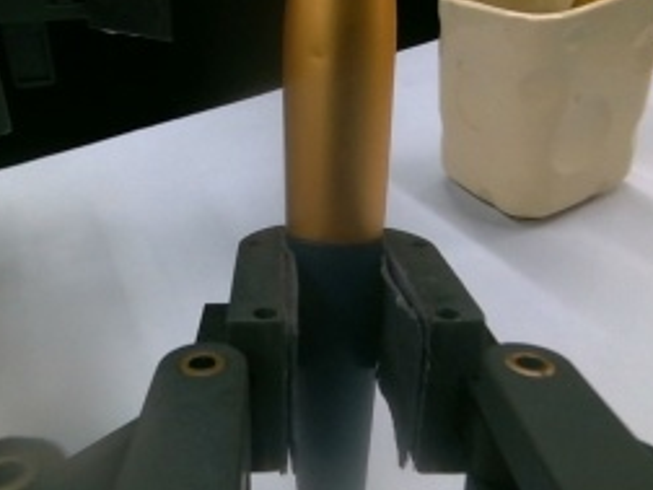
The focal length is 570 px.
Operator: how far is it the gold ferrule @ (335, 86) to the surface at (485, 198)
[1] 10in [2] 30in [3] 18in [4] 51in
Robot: 1
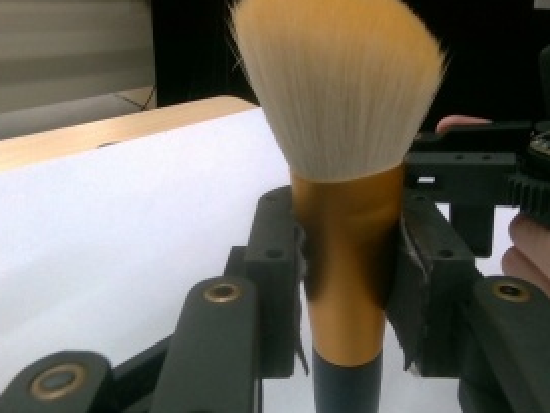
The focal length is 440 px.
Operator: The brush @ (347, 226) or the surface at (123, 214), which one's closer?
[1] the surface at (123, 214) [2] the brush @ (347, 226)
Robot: 2
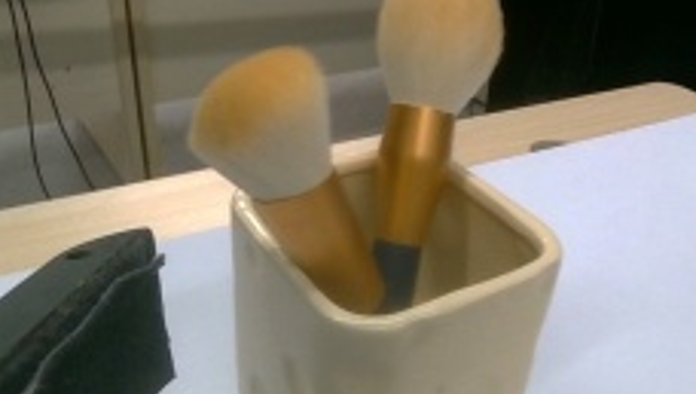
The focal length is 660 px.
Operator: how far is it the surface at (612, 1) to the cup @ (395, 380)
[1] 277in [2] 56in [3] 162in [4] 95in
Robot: 2
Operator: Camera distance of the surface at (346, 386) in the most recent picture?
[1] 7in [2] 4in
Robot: 1
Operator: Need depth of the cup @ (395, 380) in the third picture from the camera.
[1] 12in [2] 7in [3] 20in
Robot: 2
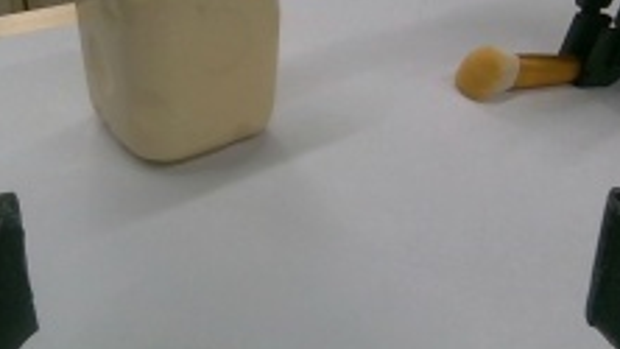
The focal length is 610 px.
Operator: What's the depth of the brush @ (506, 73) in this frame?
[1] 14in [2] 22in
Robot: 1
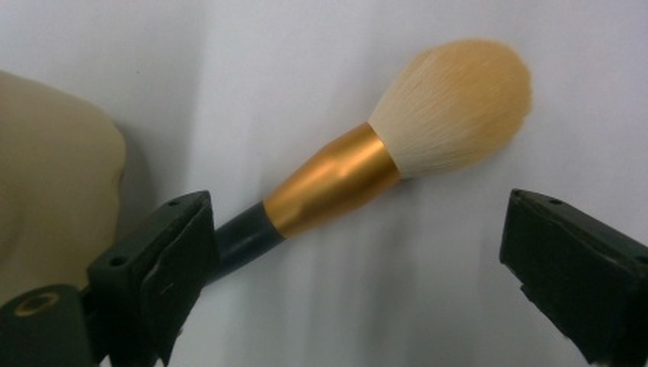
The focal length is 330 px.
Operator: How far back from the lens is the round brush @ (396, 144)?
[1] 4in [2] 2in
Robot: 1
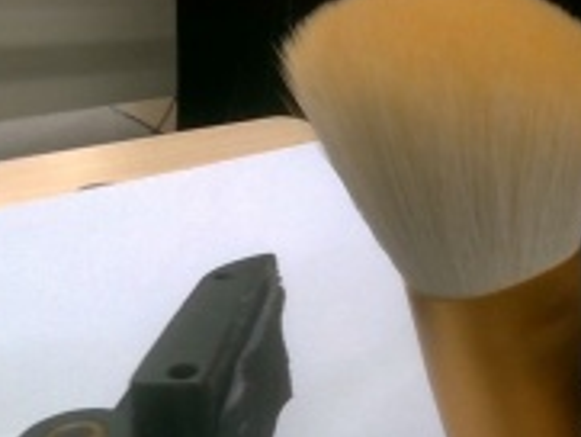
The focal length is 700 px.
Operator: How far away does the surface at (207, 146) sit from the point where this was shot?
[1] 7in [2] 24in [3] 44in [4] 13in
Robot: 2
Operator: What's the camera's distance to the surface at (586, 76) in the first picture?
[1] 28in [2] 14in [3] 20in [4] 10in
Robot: 4
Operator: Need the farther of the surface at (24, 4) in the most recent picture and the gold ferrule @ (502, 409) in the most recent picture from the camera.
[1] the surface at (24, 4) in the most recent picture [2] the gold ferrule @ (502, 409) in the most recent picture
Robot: 1
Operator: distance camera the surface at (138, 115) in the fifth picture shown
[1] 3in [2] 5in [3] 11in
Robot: 2
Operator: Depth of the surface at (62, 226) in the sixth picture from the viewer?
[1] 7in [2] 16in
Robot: 2
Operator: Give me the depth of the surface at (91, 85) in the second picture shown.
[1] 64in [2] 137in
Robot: 1
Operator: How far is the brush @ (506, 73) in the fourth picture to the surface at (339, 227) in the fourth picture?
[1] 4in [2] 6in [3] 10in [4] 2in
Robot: 2
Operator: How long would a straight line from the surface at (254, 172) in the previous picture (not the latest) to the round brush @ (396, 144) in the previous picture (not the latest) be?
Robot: 2in.
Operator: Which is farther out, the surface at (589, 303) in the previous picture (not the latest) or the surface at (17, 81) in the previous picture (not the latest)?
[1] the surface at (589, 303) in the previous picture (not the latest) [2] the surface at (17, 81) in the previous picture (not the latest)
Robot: 2
